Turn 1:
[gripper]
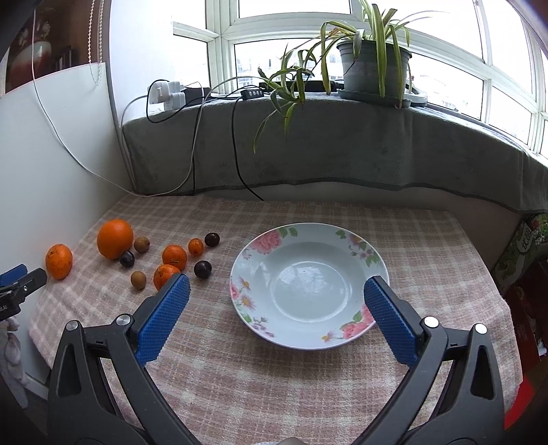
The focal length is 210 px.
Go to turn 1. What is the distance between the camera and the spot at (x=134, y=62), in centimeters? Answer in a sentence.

It's roughly 37.8 cm from the lens.

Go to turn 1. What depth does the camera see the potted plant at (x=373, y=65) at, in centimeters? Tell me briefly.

Somewhere near 25.8 cm.

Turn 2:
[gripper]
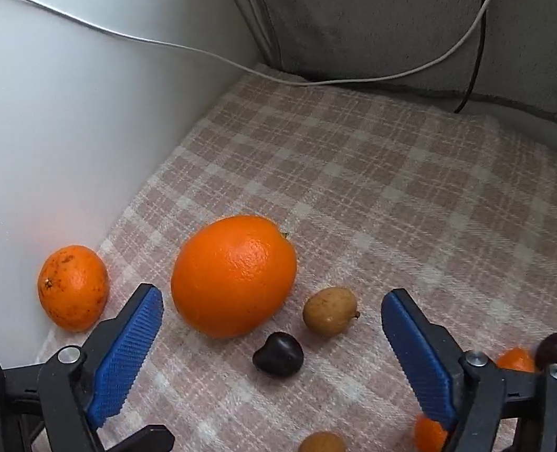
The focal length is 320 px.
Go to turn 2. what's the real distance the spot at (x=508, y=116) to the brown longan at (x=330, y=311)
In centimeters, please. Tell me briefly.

Just about 19.7 cm.

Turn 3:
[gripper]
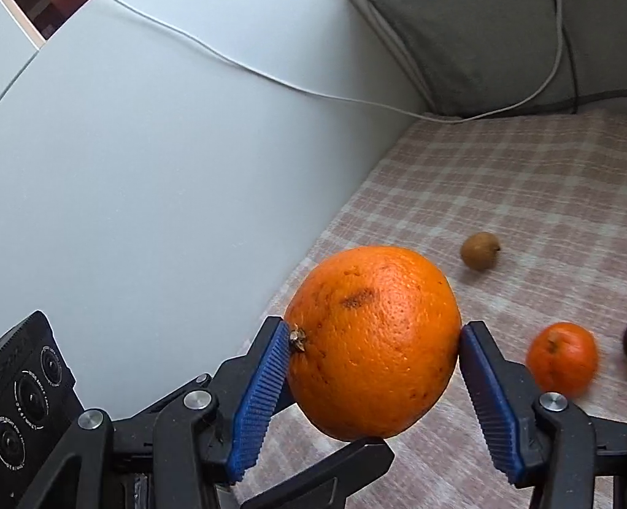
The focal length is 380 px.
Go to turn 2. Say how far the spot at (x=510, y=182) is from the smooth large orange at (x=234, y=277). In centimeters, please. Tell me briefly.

approx 18.4 cm

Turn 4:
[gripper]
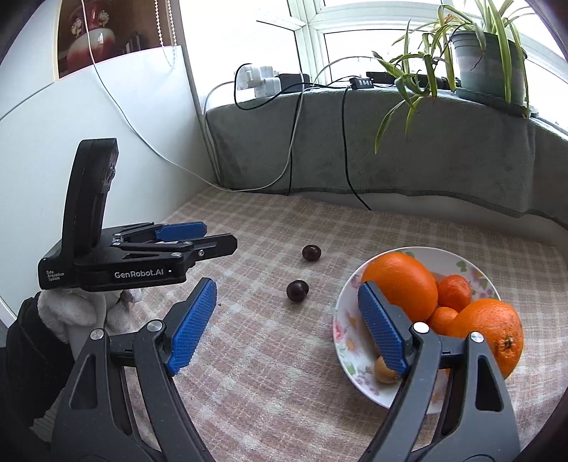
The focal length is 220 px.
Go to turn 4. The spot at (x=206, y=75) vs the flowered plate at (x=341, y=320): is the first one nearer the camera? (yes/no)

No.

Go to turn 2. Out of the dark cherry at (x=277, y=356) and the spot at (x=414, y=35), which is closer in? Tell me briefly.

Going with the dark cherry at (x=277, y=356).

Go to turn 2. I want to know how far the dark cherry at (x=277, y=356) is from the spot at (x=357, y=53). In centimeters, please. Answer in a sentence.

I'd say 25.1 cm.

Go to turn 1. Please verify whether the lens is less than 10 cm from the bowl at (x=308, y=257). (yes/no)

No.

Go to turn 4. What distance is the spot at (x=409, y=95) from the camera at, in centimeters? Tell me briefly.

Approximately 23.2 cm.

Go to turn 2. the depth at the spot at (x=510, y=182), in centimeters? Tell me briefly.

Looks like 17.3 cm.

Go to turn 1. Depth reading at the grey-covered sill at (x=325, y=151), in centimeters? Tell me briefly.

Estimated at 36.1 cm.

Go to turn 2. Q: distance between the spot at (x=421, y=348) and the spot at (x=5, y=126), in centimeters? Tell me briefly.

About 29.6 cm, straight-line.

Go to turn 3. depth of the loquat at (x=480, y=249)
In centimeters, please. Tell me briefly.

Looks like 26.2 cm.

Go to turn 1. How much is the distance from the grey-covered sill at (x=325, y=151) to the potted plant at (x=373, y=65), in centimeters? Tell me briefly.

Best guess: 18.6 cm.

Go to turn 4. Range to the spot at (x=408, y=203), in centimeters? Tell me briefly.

Roughly 32.4 cm from the viewpoint.

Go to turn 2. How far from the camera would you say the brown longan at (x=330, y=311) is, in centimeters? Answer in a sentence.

The depth is 16.1 cm.

